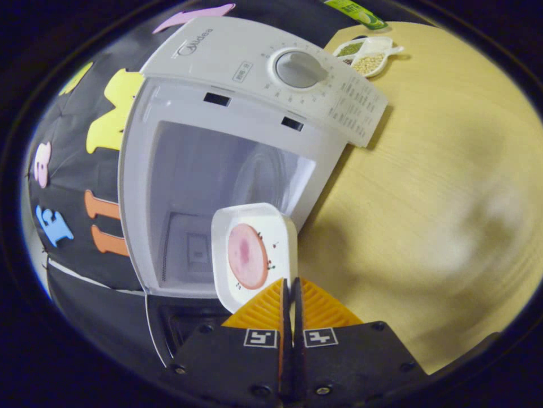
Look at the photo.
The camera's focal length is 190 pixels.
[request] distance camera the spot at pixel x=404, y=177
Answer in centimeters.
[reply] 14.4 cm.
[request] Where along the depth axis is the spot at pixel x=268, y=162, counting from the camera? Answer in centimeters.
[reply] 31.2 cm.
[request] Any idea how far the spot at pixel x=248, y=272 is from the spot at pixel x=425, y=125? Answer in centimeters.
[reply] 27.4 cm.
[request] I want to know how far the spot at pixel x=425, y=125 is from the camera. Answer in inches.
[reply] 4.7 in.
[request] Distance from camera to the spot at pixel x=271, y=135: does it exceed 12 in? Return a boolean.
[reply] False
